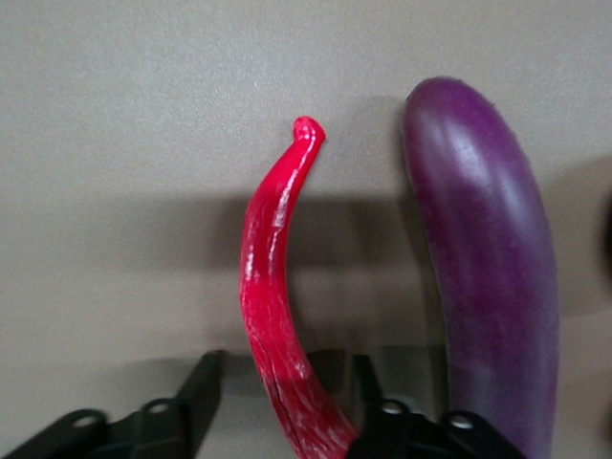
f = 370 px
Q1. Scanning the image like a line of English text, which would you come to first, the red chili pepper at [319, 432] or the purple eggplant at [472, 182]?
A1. the red chili pepper

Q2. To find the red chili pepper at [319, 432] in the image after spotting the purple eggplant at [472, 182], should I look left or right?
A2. left

